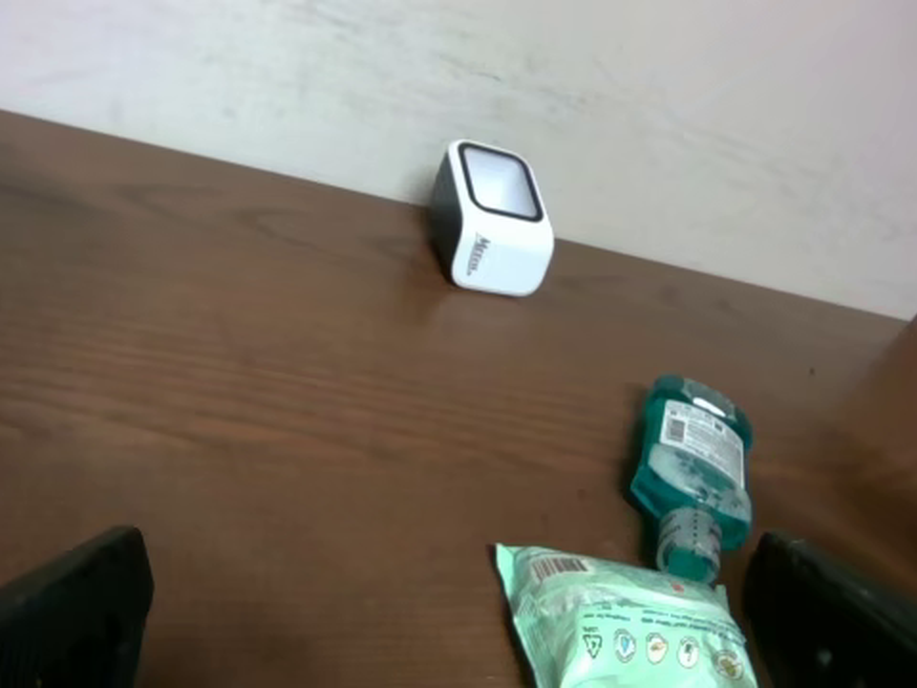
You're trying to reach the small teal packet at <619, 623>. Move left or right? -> Right.
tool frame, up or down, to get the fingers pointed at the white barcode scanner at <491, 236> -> Down.
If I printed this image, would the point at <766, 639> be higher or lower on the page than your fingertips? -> Lower.
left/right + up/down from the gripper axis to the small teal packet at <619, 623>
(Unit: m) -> Right by 0.075 m, down by 0.149 m.
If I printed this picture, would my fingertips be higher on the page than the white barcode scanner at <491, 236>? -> No.
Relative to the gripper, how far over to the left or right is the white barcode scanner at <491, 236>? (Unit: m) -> Right by 0.037 m.
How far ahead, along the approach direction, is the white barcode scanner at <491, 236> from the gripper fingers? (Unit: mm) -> About 407 mm.
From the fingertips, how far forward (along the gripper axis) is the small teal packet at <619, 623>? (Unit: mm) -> About 113 mm.
